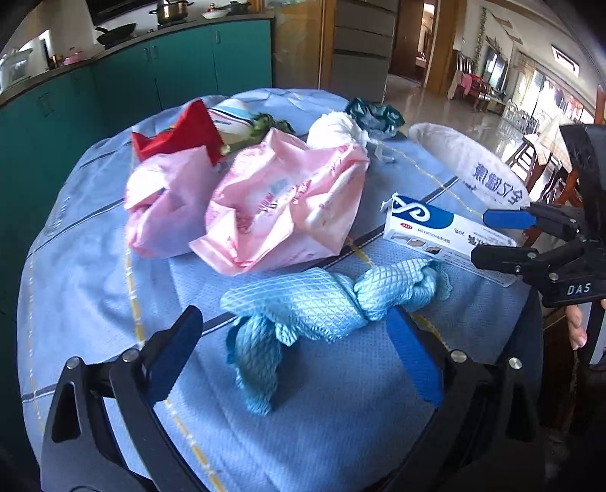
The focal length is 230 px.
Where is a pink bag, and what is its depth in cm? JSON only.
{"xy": [289, 185], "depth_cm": 14.2}
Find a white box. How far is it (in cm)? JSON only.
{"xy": [424, 228], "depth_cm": 15.0}
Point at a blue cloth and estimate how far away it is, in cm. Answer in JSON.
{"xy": [348, 404], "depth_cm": 9.9}
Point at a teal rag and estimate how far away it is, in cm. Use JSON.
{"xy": [314, 303], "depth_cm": 10.6}
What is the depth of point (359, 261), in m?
0.157
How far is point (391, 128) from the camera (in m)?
0.258
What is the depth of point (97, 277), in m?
0.138
